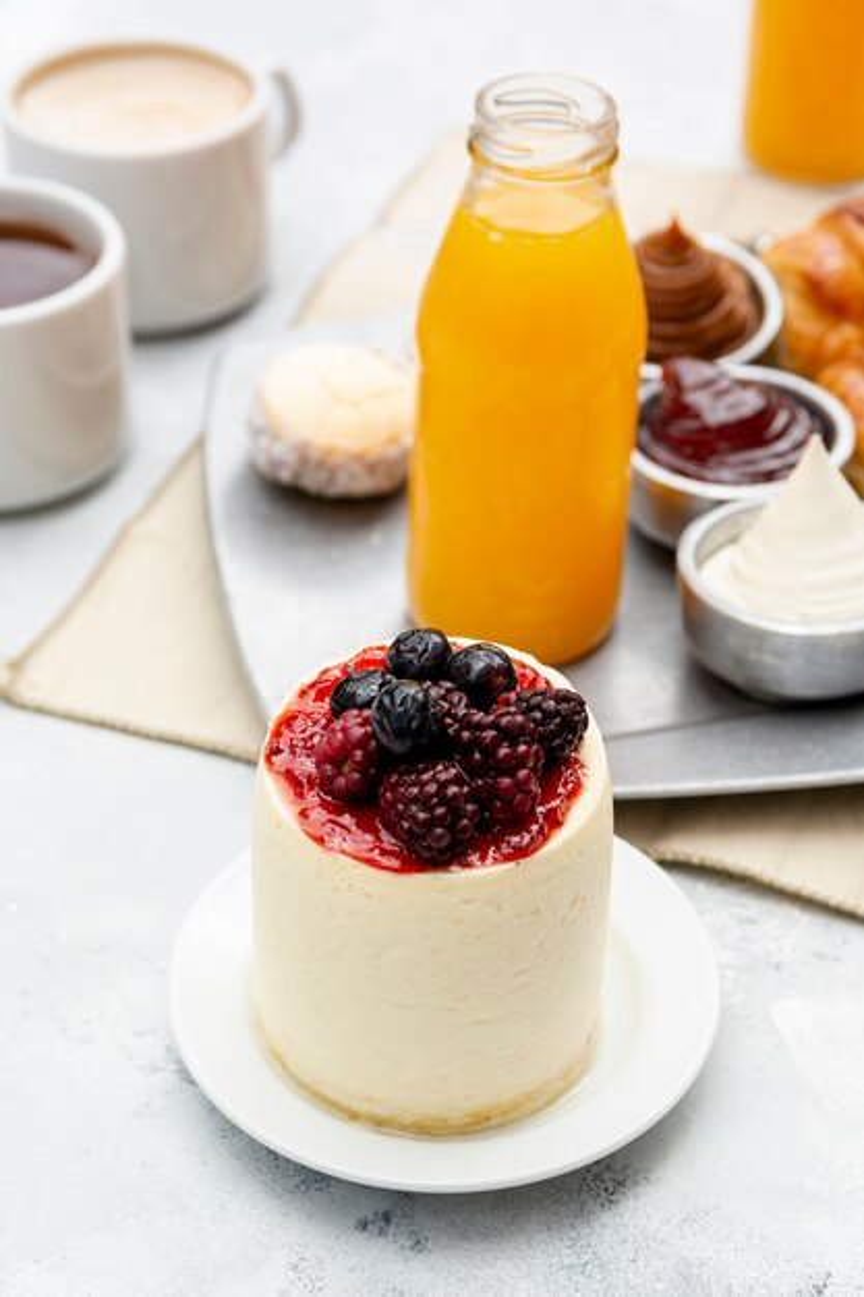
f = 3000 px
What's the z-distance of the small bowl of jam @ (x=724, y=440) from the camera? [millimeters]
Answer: 834 millimeters
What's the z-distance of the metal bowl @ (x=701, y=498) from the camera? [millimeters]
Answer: 819 millimeters
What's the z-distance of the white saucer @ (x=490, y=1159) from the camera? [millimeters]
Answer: 658 millimeters
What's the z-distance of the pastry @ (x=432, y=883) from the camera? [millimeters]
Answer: 639 millimeters
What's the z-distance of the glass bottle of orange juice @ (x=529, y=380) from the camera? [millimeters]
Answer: 749 millimeters
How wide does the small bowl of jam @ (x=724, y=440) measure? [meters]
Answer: 0.060 meters
